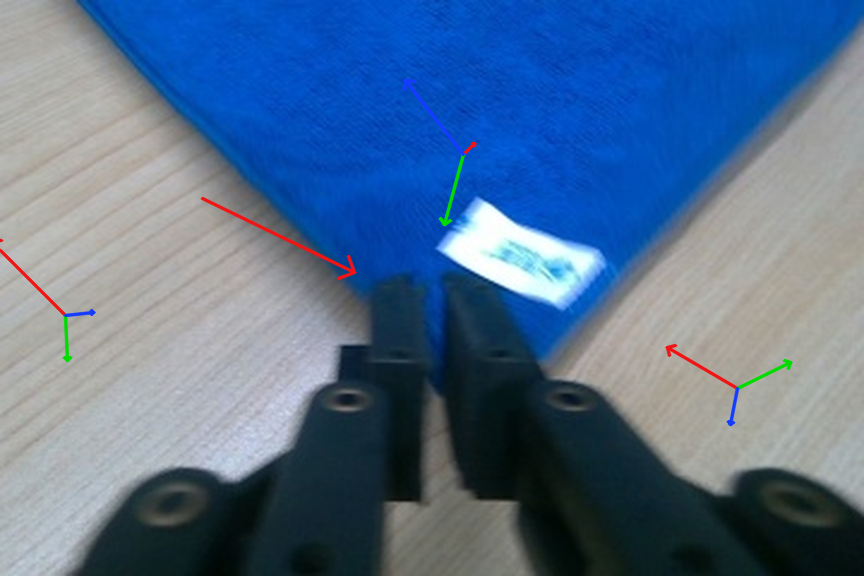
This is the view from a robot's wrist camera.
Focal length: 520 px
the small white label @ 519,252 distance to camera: 13.3 centimeters
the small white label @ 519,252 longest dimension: 3.7 centimeters
